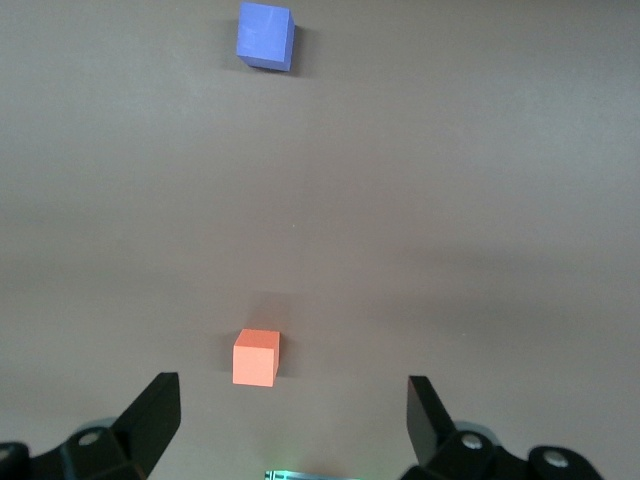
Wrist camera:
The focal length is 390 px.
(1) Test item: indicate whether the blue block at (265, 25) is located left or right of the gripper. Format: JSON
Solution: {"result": "left"}
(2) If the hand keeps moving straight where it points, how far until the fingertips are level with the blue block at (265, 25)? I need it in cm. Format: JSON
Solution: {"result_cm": 33.2}
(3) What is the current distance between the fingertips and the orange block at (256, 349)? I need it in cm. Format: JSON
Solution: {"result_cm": 42.6}
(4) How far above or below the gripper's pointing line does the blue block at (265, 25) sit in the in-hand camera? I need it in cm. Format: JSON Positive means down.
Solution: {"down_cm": -28.2}
